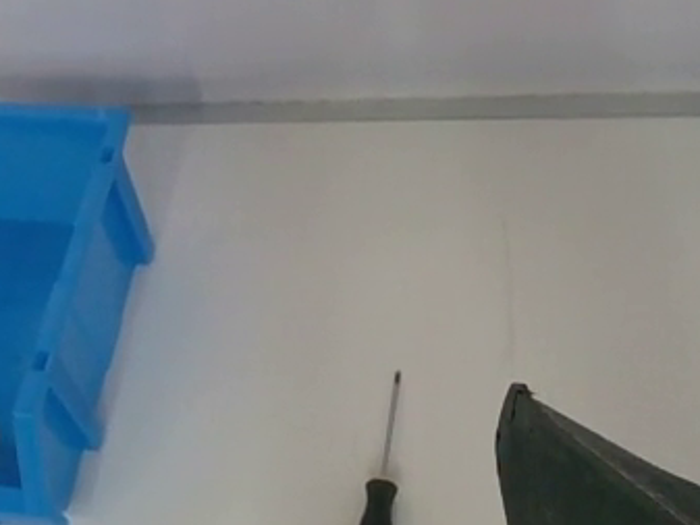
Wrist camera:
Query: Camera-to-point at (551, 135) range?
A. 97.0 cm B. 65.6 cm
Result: B
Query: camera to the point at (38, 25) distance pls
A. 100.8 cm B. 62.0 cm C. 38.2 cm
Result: B
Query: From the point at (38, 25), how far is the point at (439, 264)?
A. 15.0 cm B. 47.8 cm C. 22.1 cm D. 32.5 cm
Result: D
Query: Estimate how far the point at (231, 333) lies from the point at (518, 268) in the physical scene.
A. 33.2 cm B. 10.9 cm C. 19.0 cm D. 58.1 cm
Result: C
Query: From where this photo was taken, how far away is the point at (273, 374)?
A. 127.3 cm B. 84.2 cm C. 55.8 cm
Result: C
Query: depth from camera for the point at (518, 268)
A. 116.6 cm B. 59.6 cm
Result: B
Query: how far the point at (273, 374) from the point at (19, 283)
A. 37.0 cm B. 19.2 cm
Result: B
